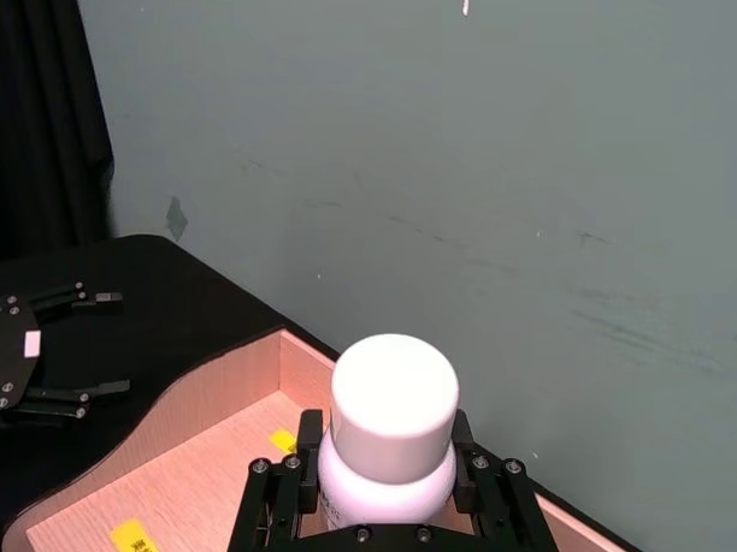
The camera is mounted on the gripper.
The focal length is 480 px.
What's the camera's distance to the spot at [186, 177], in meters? about 0.719 m
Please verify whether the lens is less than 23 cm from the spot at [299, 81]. no
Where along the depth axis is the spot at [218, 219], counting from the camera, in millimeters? about 686 mm
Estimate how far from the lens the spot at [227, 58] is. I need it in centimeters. about 56.9 cm
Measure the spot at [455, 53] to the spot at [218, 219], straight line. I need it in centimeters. about 43.5 cm
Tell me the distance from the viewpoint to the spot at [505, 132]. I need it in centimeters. about 36.3 cm
